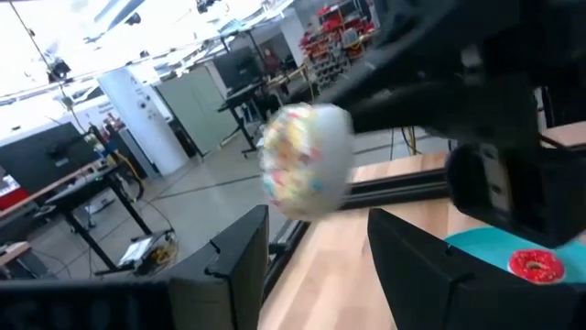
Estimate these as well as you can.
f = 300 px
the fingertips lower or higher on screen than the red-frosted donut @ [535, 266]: Higher
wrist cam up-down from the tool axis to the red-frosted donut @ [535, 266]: Down: 0.15 meters
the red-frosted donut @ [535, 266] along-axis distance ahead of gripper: 0.16 meters
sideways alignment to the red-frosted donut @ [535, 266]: Right: 0.25 meters
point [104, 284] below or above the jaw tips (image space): Below
